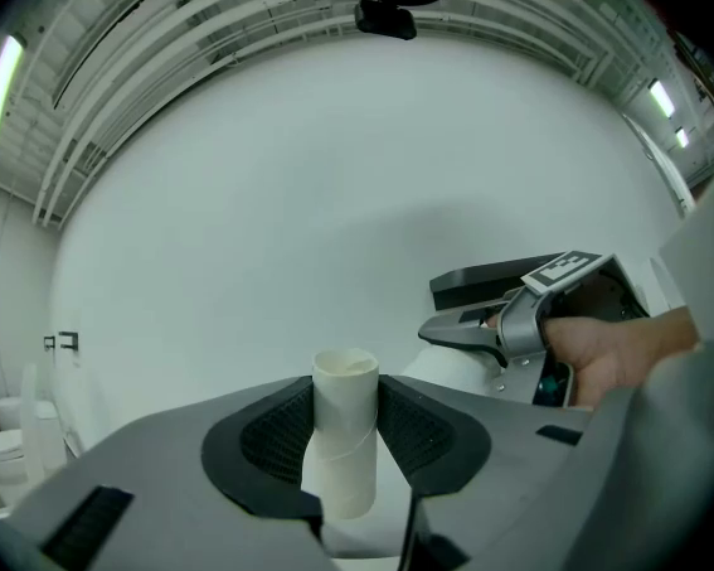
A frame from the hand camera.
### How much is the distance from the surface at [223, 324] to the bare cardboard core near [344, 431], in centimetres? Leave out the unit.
35.4

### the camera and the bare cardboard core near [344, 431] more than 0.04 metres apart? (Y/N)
Y

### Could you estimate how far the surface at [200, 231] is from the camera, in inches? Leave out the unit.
14.8

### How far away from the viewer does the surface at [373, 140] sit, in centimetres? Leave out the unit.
38.5

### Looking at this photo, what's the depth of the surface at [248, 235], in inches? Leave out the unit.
14.1

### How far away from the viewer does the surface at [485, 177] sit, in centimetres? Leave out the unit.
34.5

